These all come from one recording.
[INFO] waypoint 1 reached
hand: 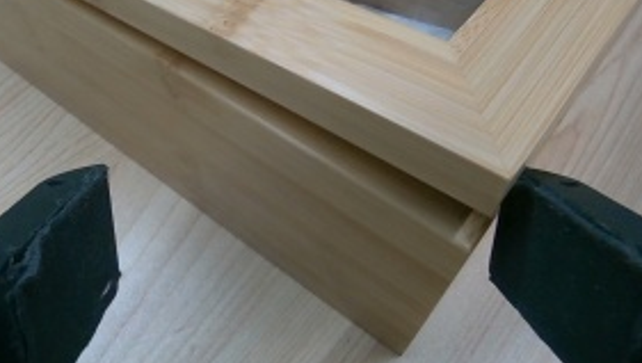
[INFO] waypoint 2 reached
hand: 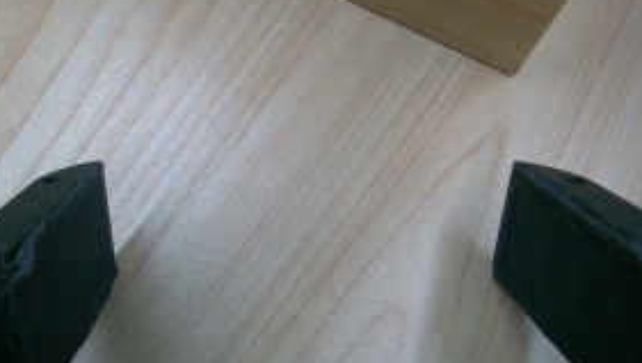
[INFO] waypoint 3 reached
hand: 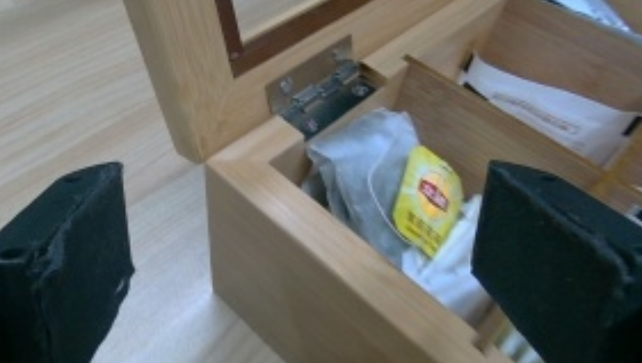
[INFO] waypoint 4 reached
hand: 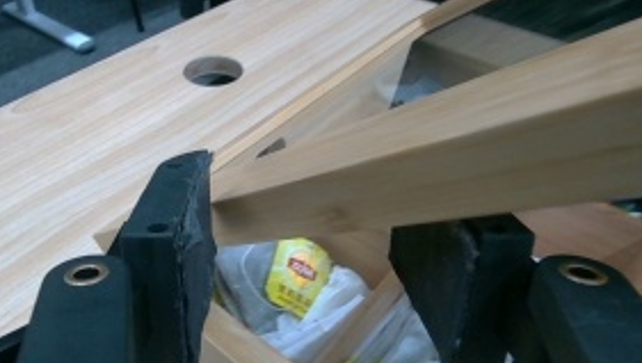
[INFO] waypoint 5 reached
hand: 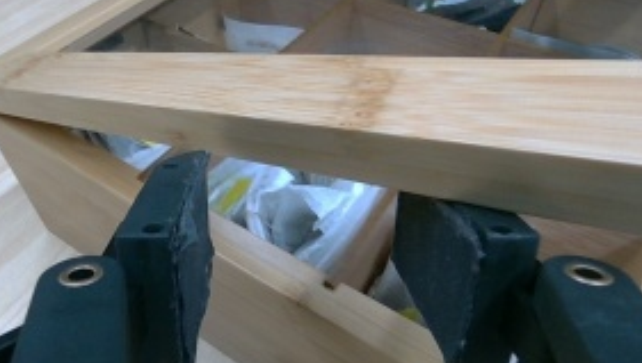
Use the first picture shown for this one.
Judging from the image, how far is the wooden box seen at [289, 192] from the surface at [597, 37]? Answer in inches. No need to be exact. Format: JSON {"value_in": 3}
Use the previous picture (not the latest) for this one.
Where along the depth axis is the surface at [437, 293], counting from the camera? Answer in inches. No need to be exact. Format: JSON {"value_in": 4}
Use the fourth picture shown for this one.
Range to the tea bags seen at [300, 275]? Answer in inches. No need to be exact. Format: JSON {"value_in": 8}
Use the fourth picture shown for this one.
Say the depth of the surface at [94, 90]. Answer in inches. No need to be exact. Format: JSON {"value_in": 15}
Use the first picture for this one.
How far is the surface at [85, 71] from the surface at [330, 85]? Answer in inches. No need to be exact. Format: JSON {"value_in": 4}
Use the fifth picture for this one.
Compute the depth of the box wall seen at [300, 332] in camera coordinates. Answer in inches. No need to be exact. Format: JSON {"value_in": 5}
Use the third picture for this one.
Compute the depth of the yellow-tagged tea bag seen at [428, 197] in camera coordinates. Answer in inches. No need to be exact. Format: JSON {"value_in": 6}
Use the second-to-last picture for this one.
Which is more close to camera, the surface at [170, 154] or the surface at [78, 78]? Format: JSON {"value": "surface at [170, 154]"}
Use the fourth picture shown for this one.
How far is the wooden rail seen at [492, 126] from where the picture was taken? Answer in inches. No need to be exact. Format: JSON {"value_in": 3}
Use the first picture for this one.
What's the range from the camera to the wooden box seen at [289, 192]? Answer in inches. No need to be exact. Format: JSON {"value_in": 5}
